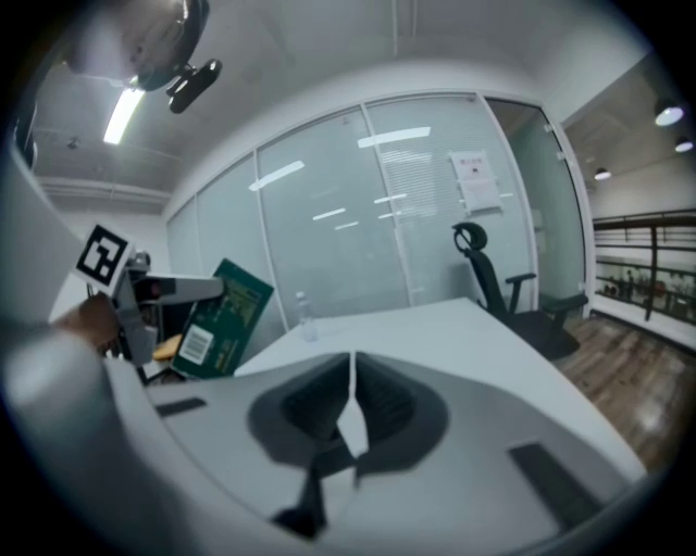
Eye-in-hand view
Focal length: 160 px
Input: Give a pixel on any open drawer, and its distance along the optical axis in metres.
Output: I can't see the open drawer here.
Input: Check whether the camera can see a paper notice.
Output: Yes.
